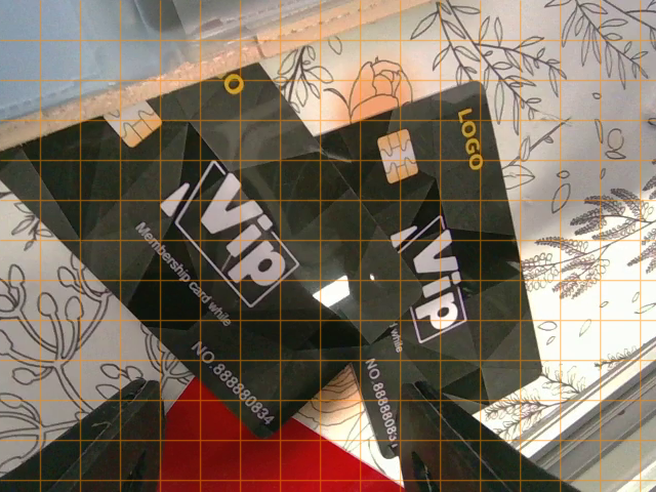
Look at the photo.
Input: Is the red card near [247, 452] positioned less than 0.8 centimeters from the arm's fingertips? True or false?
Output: false
